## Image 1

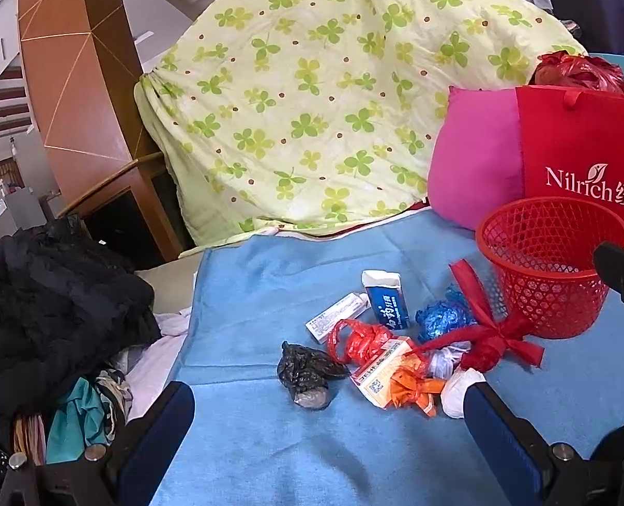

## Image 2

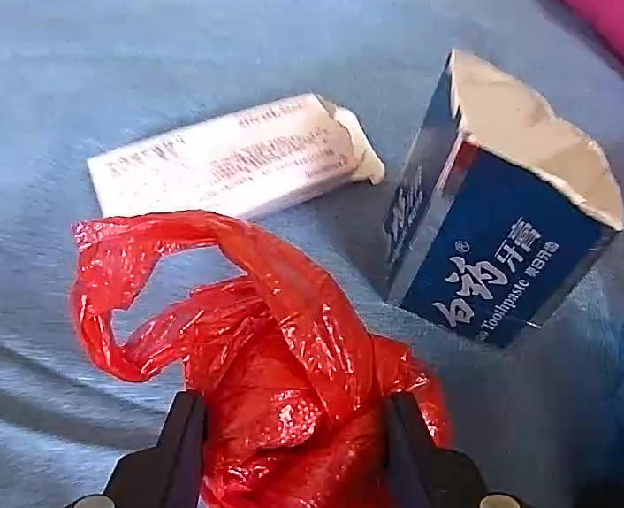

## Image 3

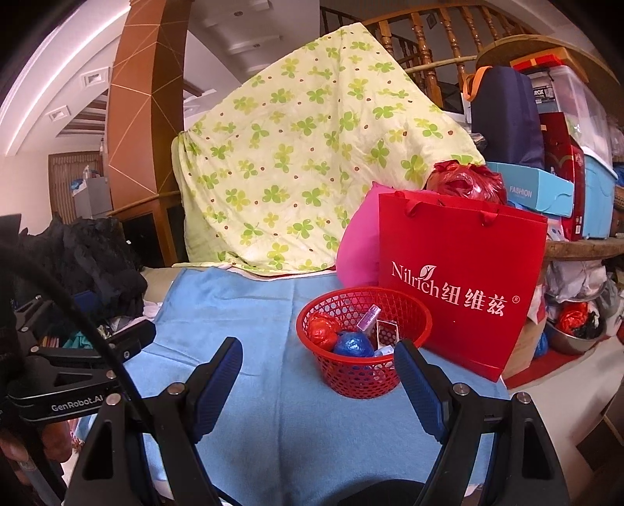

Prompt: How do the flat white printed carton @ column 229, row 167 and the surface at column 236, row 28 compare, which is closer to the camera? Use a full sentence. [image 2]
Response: Checking the flat white printed carton @ column 229, row 167 against the surface at column 236, row 28, the one with less depth is the flat white printed carton @ column 229, row 167.

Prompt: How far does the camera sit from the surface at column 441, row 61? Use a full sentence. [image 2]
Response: The surface at column 441, row 61 appears at a camera distance of 31.8 centimetres.

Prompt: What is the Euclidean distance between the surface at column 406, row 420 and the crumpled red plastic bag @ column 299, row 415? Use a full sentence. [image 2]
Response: The distance separating the surface at column 406, row 420 and the crumpled red plastic bag @ column 299, row 415 is roughly 2.2 centimetres.

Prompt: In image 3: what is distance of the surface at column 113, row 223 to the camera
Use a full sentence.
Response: Along the camera's viewing axis, the surface at column 113, row 223 is 90.4 centimetres out.

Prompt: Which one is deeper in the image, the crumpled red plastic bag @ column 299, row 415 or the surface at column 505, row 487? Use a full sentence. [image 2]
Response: Of the surface at column 505, row 487 and the crumpled red plastic bag @ column 299, row 415, the one farther from the camera is the surface at column 505, row 487.

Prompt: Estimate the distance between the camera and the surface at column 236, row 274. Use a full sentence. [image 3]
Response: Along the camera's viewing axis, the surface at column 236, row 274 is 91.7 centimetres out.

